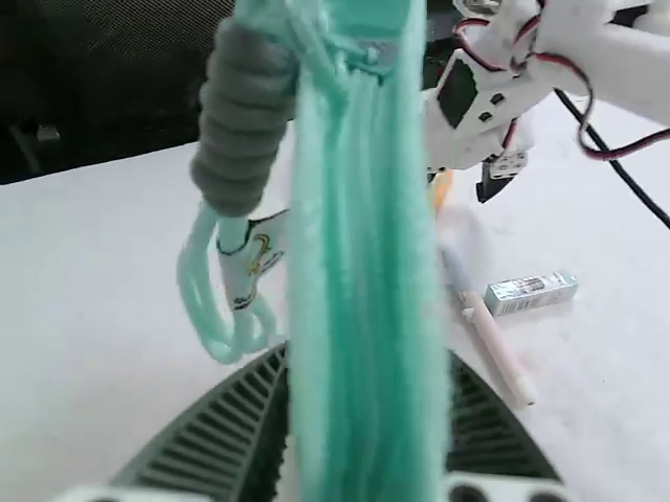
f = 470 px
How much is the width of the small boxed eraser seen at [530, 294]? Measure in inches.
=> Probably around 0.8 in.
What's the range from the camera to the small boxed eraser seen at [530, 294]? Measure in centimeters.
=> The small boxed eraser seen at [530, 294] sits about 30.6 cm away.
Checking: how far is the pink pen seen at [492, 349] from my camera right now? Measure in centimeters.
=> It's 28.6 cm away.
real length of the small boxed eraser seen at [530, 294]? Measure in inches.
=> I'd say 2.4 in.
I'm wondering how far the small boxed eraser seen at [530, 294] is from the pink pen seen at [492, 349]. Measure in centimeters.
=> Estimated: 4.9 cm.
